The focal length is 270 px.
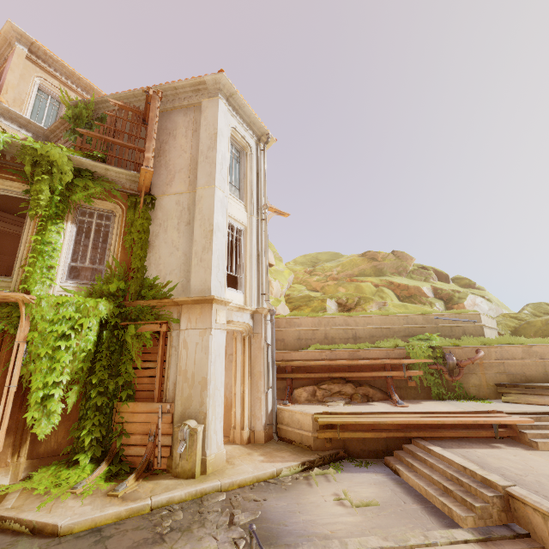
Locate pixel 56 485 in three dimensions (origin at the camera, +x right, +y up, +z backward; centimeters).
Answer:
(-510, -492, -641)

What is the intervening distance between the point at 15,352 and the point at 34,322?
0.79 m

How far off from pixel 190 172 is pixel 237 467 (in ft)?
30.8

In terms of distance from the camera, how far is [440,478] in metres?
6.12

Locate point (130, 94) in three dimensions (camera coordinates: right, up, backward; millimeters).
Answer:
(-5627, 7038, -10750)

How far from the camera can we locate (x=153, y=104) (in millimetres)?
9500

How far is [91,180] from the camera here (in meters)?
9.04

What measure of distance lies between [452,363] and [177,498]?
10151 mm

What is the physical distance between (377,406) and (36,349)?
10496mm

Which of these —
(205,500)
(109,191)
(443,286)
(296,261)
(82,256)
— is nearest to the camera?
(205,500)

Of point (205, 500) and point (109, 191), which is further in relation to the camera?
point (109, 191)

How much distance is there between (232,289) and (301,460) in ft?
18.4

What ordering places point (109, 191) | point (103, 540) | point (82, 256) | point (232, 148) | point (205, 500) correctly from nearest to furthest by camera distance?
point (103, 540), point (205, 500), point (109, 191), point (232, 148), point (82, 256)

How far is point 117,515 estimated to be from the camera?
5.33 metres

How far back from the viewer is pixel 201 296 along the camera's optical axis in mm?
8023

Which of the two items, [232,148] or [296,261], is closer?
[232,148]

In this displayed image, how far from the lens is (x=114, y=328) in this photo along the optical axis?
8305mm

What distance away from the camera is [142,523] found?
16.7 feet

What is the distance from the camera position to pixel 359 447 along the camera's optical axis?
27.1ft

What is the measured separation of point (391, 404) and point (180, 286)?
8.37 metres

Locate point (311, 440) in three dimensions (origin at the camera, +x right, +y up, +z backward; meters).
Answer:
(1.15, -5.11, -8.45)

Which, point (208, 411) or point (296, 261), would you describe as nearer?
point (208, 411)

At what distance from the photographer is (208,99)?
34.4 feet
